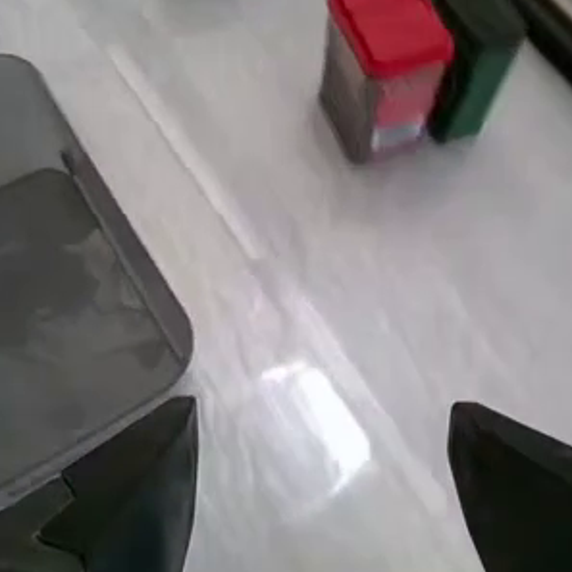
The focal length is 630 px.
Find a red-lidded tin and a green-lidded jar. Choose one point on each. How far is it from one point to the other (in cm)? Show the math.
Red-lidded tin: at (388, 37), depth ≈ 31.1 cm
Green-lidded jar: at (482, 18), depth ≈ 31.2 cm
Gap across the image ≈ 4.9 cm
Depth gap = 31.2 - 31.1 = 0.1 cm
Distance = sqrt(gap across the image^2 + depth gap^2) = sqrt(4.9^2 + 0.1^2) = 4.9 cm
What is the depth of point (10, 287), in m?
0.35
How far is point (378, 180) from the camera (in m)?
0.38
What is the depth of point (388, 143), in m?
0.37
